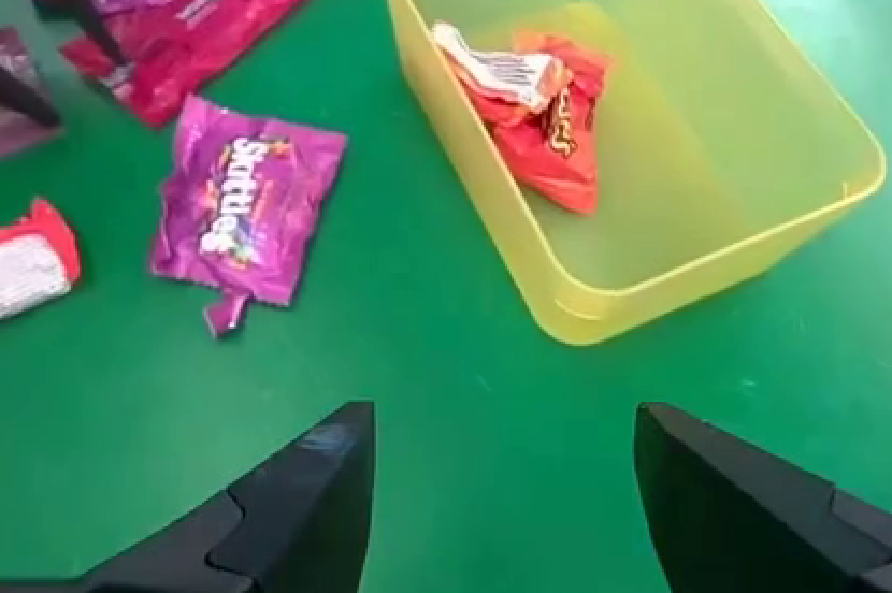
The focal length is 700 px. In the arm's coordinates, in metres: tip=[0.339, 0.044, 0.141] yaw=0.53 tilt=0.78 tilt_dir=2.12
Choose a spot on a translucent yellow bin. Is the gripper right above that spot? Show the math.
Translucent yellow bin: pixel (635, 121)
Where the gripper would land: (495, 548)
Gap right in the image ≈ 0.067 m
Gap up in the image ≈ 0.186 m
Image right, in the arm's axes = (cos(yaw), sin(yaw)) = (cos(0.53), sin(0.53)) = (0.863, 0.506)
Image up, in the arm's axes = (-sin(yaw), cos(yaw)) = (-0.506, 0.863)
Move = gap right * image right + gap up * image up = 0.067 * (0.863, 0.506) + 0.186 * (-0.506, 0.863) = (-0.036, 0.194) m
Goal = tip + move = (0.339, 0.044) + (-0.036, 0.194) = (0.303, 0.238) m
Length of the move = sqrt((-0.036)^2 + 0.194^2) = 0.197 m
Lined up (within 0.02 m)? 0.197 >= 0.02, so no
